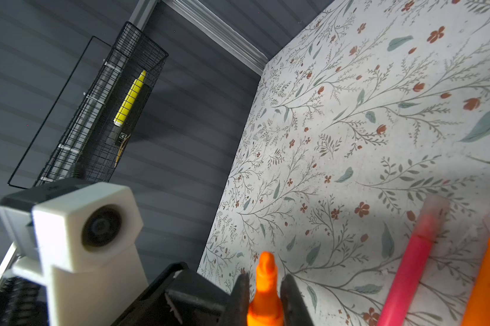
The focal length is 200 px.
If only the left half of the picture were kept, would the translucent pen cap near (433, 211) be cropped out? yes
If the translucent pen cap near (433, 211) were slid straight up to the top edge of the photo, would it still be in the left half? no
